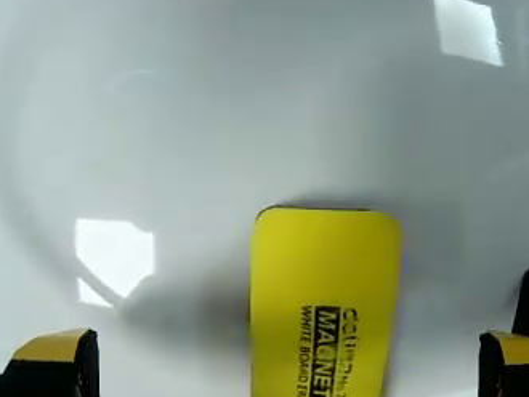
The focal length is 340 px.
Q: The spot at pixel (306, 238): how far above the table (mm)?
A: 25 mm.
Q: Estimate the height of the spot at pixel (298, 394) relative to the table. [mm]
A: 26 mm.
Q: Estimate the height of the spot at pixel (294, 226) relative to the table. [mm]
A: 25 mm.
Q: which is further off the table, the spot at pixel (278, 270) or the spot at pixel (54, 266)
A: The spot at pixel (278, 270).
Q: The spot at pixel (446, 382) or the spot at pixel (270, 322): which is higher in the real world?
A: The spot at pixel (270, 322).
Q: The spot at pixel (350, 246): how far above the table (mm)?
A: 26 mm.
